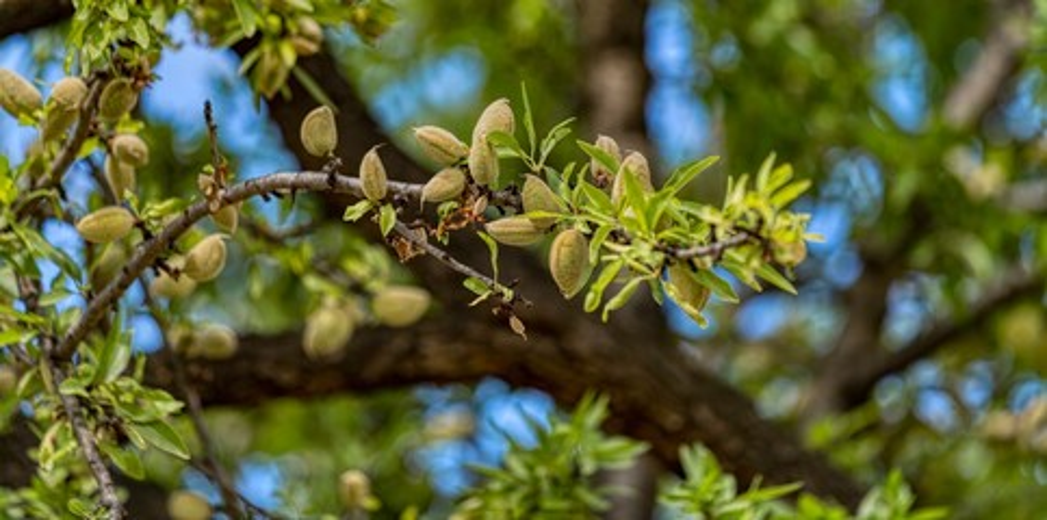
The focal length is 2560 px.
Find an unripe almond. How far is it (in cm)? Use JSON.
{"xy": [569, 261], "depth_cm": 130.1}
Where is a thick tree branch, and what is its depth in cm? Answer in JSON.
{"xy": [534, 362], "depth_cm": 216.1}
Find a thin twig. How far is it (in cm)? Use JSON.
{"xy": [454, 263], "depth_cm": 130.2}
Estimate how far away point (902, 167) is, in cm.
257.8
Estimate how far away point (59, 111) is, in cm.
149.2
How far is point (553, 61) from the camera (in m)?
2.918
